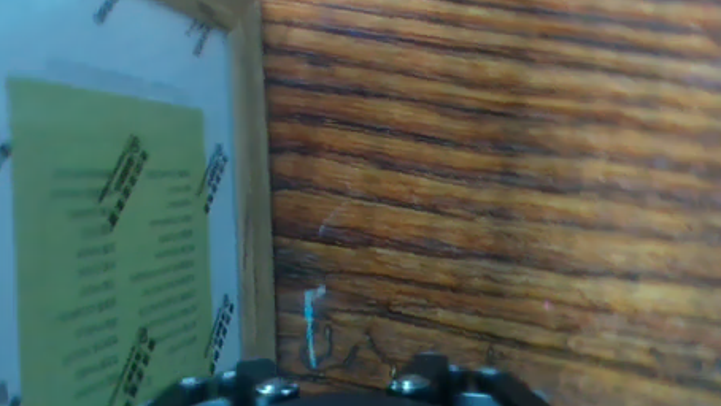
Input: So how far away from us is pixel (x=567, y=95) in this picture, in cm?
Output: 42.3 centimeters or so.
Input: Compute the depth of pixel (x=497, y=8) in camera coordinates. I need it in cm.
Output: About 42.3 centimeters.
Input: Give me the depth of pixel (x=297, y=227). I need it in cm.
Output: Around 42.4 centimeters.
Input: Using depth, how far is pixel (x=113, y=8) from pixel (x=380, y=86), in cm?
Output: Around 17.9 centimeters, point to point.
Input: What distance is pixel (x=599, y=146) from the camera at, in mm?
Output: Roughly 423 millimeters from the viewpoint.
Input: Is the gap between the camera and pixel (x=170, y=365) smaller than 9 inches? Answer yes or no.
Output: no
